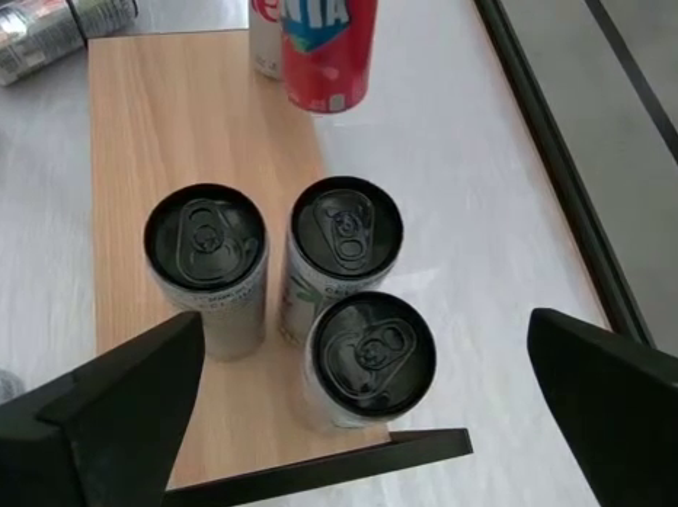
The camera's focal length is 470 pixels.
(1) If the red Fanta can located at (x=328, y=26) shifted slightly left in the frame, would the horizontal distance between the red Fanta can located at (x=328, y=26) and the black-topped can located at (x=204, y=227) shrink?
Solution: yes
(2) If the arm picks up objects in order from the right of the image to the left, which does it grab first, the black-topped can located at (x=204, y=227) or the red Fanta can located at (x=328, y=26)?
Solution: the red Fanta can
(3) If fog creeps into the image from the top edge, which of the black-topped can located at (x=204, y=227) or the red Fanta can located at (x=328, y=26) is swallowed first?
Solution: the red Fanta can
